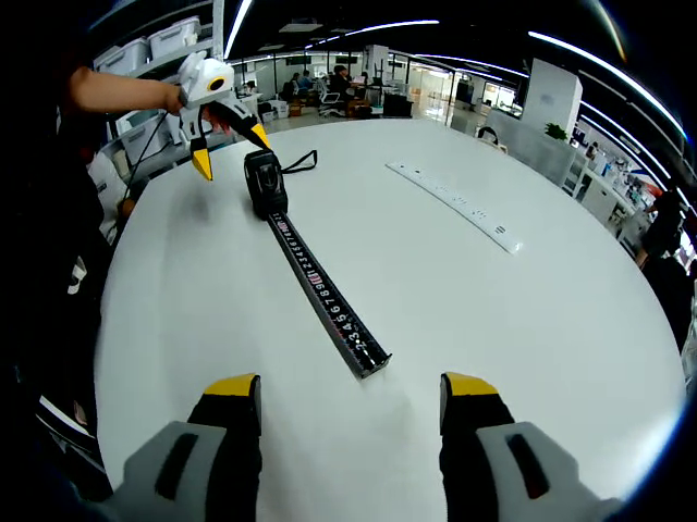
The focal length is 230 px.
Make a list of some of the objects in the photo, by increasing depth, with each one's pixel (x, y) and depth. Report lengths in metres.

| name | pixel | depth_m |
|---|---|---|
| black tape measure | [357, 346] | 0.169 |
| white ruler | [499, 233] | 0.294 |
| office chair | [329, 101] | 3.657 |

